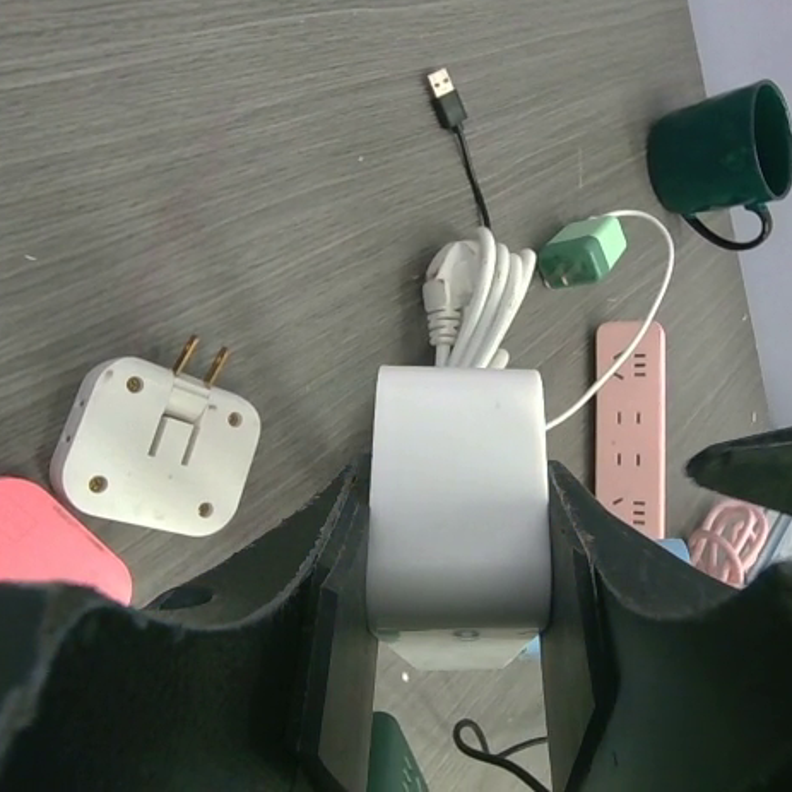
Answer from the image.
Q1. If the photo is rotated 180 degrees, on which side of the pink power strip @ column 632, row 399 does the white adapter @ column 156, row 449 appear, left or right?
A1. right

Q2. If x-coordinates increased from the right edge toward the left edge, would the white adapter have a lower x-coordinate than the pink power strip?
A2. no

Q3. Were both items moved onto the same ray from the camera without changing their distances, which would be the occluded one, the white adapter or the pink power strip?
A3. the pink power strip

